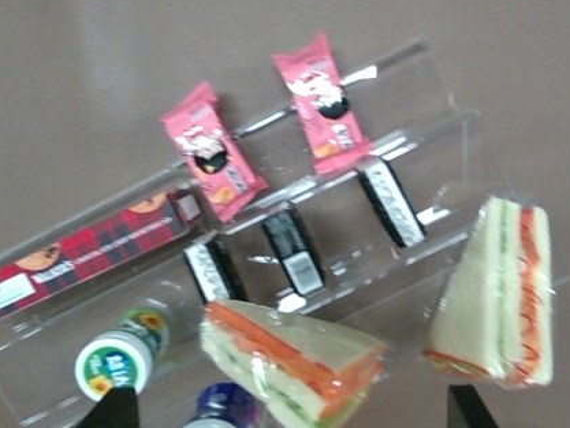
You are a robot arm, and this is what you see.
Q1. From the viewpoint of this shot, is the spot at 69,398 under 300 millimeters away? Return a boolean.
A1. false

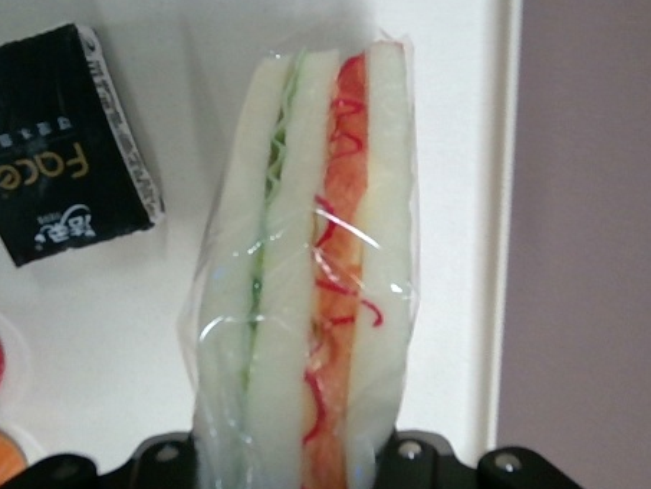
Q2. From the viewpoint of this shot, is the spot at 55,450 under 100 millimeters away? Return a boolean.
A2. false

